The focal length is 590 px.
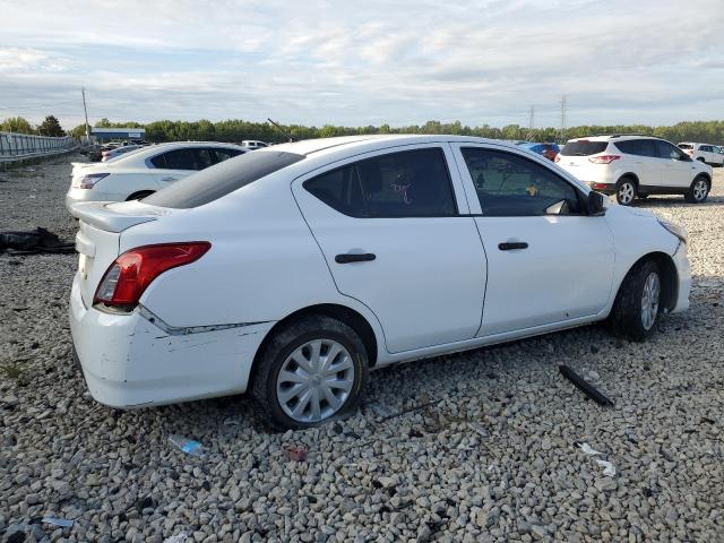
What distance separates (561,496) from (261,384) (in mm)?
1635

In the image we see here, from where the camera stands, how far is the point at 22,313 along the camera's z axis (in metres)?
5.43

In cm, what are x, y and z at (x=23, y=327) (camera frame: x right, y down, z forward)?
(-290, 48, 505)

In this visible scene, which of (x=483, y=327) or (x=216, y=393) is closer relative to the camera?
(x=216, y=393)

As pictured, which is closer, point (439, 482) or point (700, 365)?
point (439, 482)

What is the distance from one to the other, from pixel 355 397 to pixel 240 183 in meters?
1.44

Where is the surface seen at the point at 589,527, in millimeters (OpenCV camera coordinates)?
(1032, 1159, 2672)

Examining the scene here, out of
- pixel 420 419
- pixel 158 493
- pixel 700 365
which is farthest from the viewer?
pixel 700 365

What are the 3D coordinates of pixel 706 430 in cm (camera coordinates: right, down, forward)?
(205, 95, 352)

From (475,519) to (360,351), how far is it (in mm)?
1147

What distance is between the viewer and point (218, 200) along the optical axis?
329 cm

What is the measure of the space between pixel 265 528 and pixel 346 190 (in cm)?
188

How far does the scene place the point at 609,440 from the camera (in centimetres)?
339

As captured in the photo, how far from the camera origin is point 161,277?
2.89 m

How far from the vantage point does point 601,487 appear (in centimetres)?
296

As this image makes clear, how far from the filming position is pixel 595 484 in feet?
9.78

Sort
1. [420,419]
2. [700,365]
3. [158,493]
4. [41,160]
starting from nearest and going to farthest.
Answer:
1. [158,493]
2. [420,419]
3. [700,365]
4. [41,160]

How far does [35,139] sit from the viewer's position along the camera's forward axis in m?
43.2

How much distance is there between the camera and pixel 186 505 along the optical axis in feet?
9.15

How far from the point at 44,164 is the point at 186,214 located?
41.2 metres

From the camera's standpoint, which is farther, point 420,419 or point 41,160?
point 41,160

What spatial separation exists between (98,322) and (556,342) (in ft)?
11.6

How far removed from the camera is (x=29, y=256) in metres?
8.11
